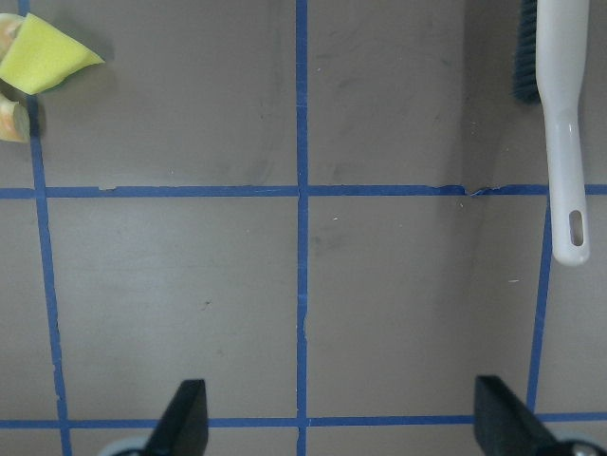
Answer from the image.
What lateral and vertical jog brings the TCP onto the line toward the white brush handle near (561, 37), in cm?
Move the gripper 18.8 centimetres right and 19.0 centimetres up.
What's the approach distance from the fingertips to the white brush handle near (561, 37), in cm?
About 19.9 centimetres, forward only.
